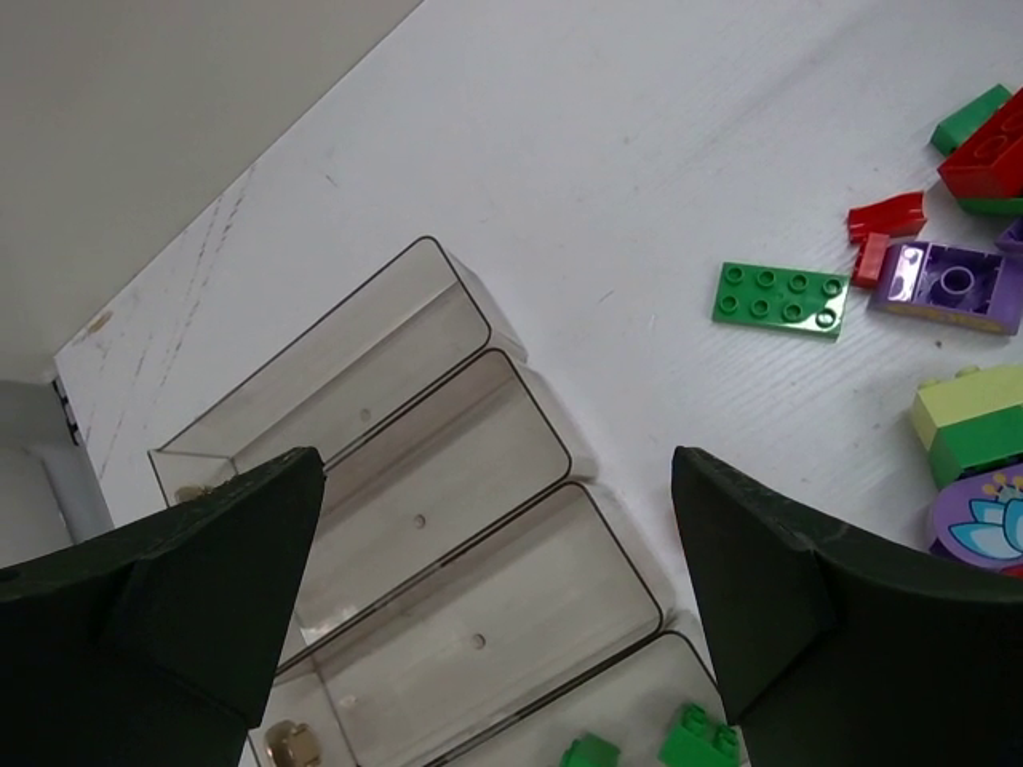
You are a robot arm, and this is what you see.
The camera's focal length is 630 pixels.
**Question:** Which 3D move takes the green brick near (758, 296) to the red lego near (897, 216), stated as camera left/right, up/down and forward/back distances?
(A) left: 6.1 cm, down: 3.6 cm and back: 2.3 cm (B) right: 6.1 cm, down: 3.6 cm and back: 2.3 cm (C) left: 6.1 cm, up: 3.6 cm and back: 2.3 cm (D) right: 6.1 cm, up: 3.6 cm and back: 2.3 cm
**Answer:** (D)

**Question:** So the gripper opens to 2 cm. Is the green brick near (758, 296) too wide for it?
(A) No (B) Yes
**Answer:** (B)

